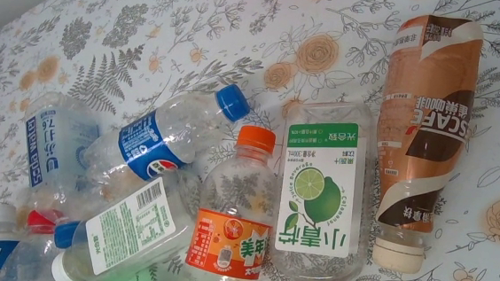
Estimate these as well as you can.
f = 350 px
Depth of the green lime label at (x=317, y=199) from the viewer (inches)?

9.5 in

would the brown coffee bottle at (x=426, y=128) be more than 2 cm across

yes

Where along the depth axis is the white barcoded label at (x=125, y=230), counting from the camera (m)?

0.303 m

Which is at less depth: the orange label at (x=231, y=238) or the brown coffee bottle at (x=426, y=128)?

the brown coffee bottle

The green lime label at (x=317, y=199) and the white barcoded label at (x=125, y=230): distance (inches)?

6.9 in

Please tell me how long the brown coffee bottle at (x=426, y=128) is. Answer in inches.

6.4 in

